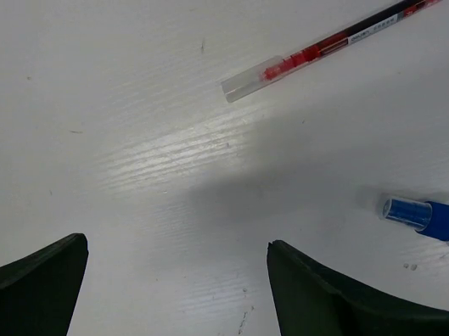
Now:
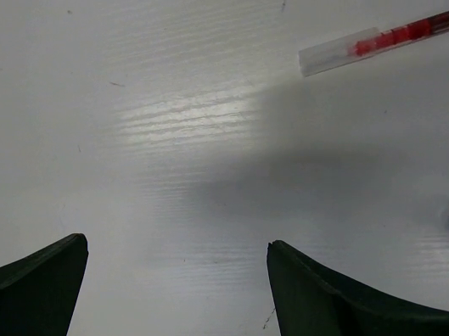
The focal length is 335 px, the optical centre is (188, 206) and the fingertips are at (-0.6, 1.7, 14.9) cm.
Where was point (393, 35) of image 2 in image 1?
[292, 60]
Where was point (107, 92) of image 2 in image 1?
[68, 140]
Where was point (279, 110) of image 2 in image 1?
[215, 133]
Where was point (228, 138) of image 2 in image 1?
[177, 164]
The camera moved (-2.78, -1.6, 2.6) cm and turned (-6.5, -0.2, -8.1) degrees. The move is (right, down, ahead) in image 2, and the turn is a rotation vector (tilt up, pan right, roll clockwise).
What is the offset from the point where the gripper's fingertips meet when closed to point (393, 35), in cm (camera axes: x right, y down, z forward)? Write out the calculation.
Same point in image 1: (292, 60)
Lens distortion: small
With the camera's turn undone = (292, 60) rotated by (6.5, 0.2, 8.1) degrees = (323, 30)
Disparity in x = 323 - 393 = -70 px
Pixels from centre = 323 - 188 = 135 px
Depth = (focal length * move right - pixels from centre * move ahead) / disparity = (335 * (-2.78) - 135 * 2.6) / (-70) = (-931.3 - 351) / (-70) = -1282.3 / (-70) = 18.3 cm
Right of the camera ≈ 11.4 cm
Down from the camera ≈ -9.5 cm
Offset = (right, down, depth) - fingertips = (11.4, -9.5, 18.3) - (-0.6, 1.7, 14.9) = (12.0, -11.2, 3.4) cm
Between the fingers? no
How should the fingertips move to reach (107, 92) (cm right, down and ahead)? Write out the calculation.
Same point in image 1: (68, 140)
Lens distortion: small
With the camera's turn undone = (68, 140) rotated by (6.5, 0.2, 8.1) degrees = (79, 83)
Disparity in x = 79 - 107 = -28 px
Pixels from centre = 79 - 188 = -109 px
Depth = (focal length * move right - pixels from centre * move ahead) / disparity = (335 * (-2.78) - (-109) * 2.6) / (-28) = (-931.3 - (-283.4)) / (-28) = -647.9 / (-28) = 23.1 cm
Right of the camera = (x - centre x) * depth / focal length = (107 - 188) * 23.1 / 335 = -5.6 cm
Down from the camera = (y - centre y) * depth / focal length = (92 - 206) * 23.1 / 335 = -7.9 cm
Offset = (right, down, depth) - fingertips = (-5.6, -7.9, 23.1) - (-0.6, 1.7, 14.9) = (-5.0, -9.6, 8.2) cm
Between the fingers? no
